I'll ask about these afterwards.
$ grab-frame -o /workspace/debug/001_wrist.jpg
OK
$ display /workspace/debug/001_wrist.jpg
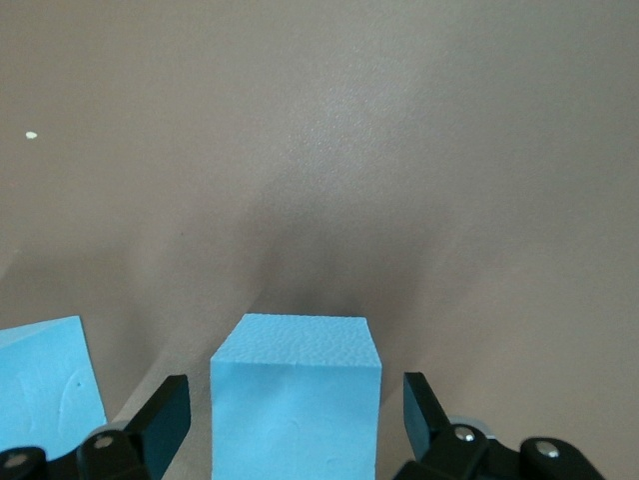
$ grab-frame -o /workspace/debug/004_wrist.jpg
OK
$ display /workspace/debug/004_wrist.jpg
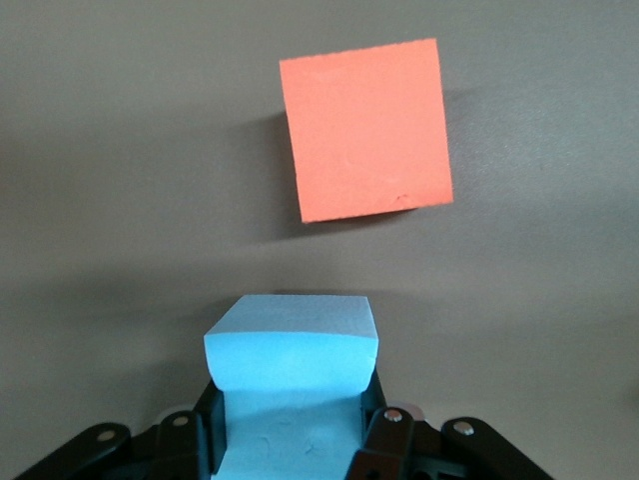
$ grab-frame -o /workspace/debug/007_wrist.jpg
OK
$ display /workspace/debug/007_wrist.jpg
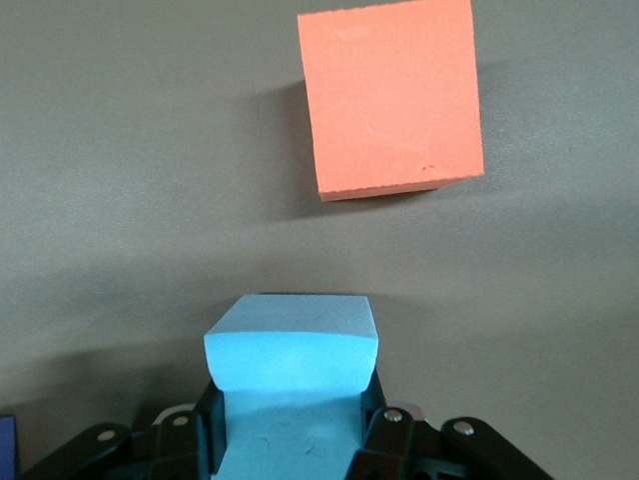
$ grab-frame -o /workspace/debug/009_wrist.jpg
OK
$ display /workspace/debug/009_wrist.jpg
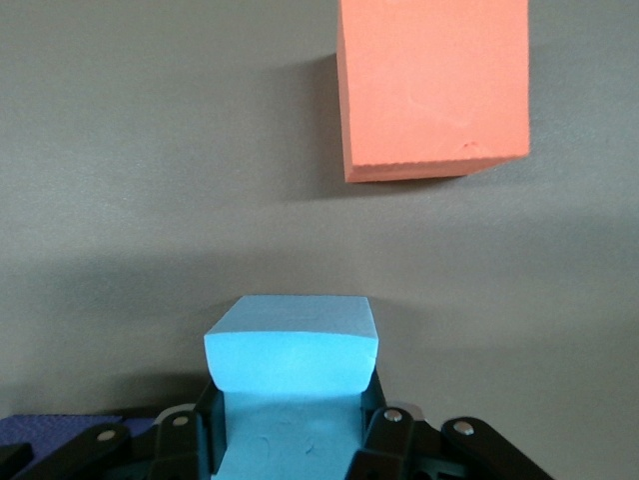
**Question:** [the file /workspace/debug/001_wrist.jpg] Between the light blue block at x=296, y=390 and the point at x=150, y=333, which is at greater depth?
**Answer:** point at x=150, y=333

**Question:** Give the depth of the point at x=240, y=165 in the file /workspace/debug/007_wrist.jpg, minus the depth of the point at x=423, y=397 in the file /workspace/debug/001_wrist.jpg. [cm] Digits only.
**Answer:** 6.6

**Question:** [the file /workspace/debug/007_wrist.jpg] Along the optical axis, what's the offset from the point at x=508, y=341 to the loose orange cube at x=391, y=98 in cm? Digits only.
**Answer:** -6.4

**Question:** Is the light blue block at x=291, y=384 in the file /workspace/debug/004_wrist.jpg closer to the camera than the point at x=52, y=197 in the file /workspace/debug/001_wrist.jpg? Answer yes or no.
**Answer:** Yes

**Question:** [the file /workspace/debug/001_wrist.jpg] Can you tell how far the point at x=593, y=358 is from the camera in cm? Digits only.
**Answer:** 19.2

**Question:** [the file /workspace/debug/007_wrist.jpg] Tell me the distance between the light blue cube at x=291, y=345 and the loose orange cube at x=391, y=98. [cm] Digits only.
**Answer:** 9.2

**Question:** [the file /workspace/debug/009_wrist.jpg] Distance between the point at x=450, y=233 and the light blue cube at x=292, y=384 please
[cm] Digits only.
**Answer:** 10.4

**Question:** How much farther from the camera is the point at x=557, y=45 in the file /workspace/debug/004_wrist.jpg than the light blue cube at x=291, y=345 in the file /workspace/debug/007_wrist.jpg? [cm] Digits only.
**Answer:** 6.8

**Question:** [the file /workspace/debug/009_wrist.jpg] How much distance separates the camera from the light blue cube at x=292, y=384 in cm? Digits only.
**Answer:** 13.4

